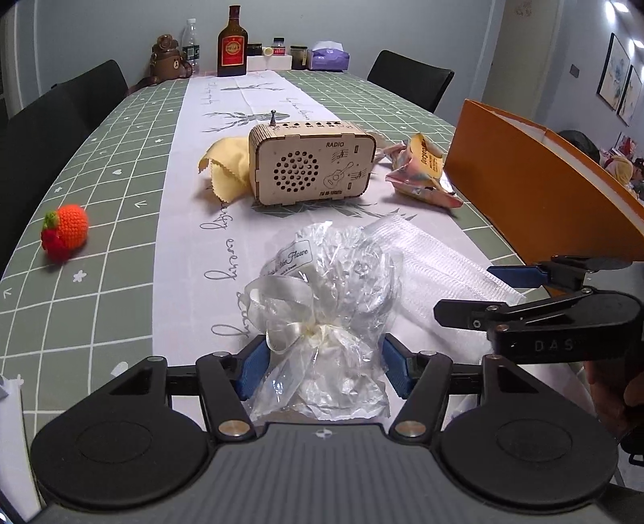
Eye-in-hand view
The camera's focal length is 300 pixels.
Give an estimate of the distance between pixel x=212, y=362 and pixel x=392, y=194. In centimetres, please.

27.8 centimetres.

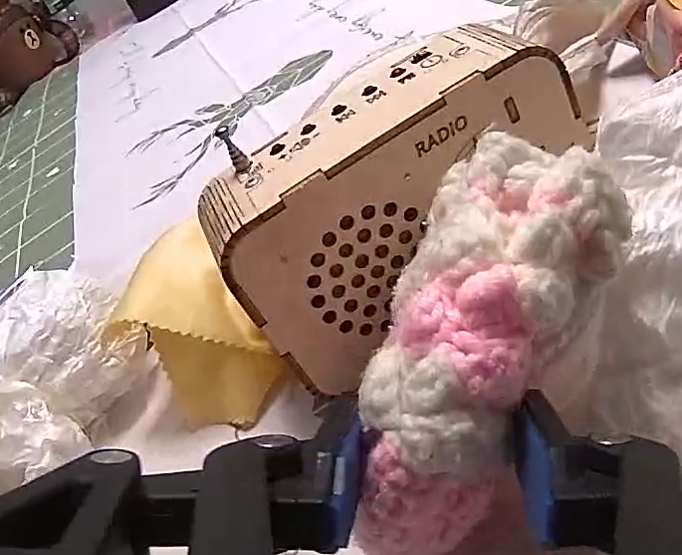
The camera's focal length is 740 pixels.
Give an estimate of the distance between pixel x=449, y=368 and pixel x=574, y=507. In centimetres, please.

3.5 centimetres.

